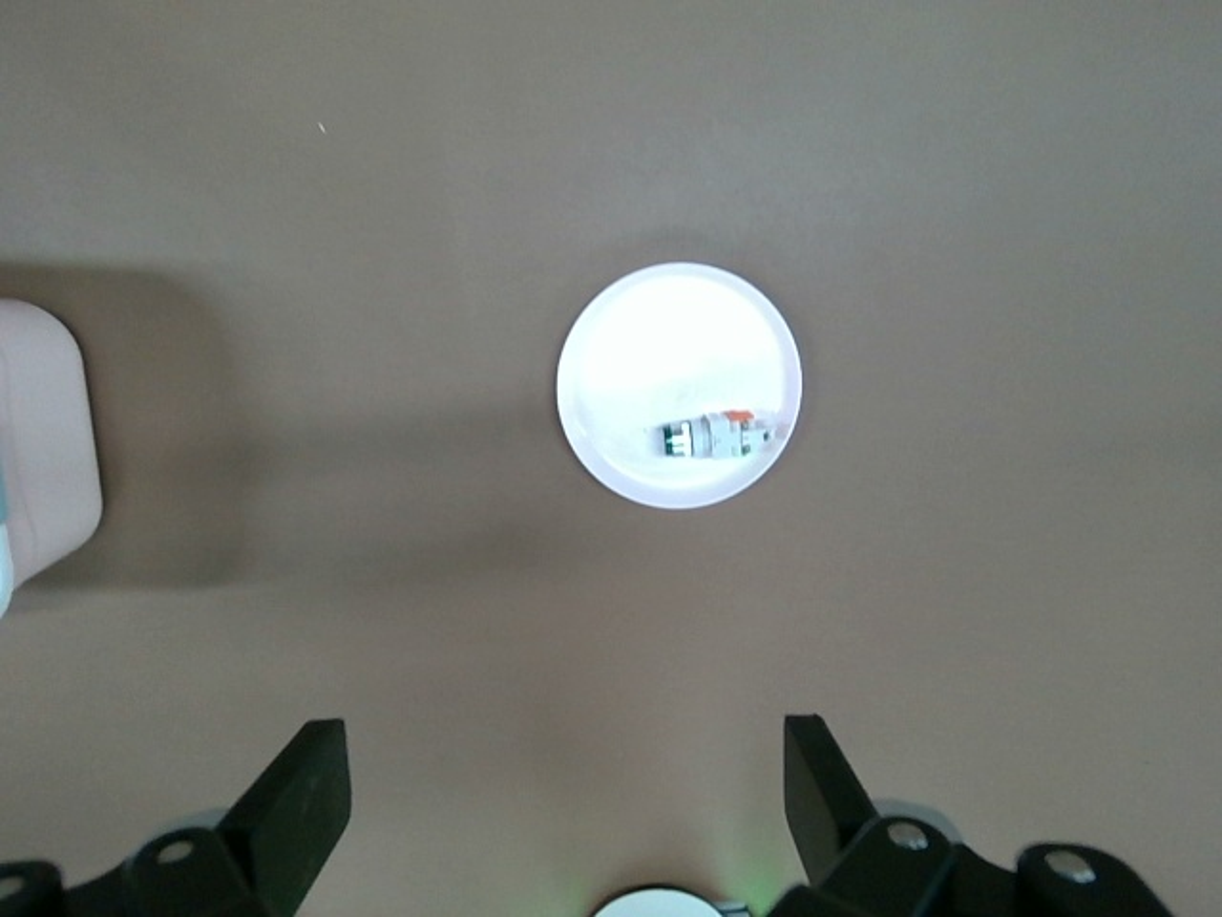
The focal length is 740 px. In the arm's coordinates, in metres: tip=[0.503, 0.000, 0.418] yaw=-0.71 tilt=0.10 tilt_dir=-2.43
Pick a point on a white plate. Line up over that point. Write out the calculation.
White plate: pixel (680, 342)
Going straight down, the gripper lands at: (603, 423)
Error right in the image ≈ 0.060 m
Error up in the image ≈ 0.061 m
Image right, in the arm's axes = (cos(yaw), sin(yaw)) = (cos(-0.71), sin(-0.71)) = (0.758, -0.652)
Image up, in the arm's axes = (-sin(yaw), cos(yaw)) = (0.652, 0.758)
Move = error right × image right + error up × image up = 0.060 × (0.758, -0.652) + 0.061 × (0.652, 0.758) = (0.085, 0.007) m
New position = tip + move = (0.503, 0.000) + (0.085, 0.007) = (0.588, 0.007) m
Length of the move = √(0.085² + 0.007²) = 0.085 m
Lined up to begin with (within 0.02 m)? 0.085 ≥ 0.02, so no
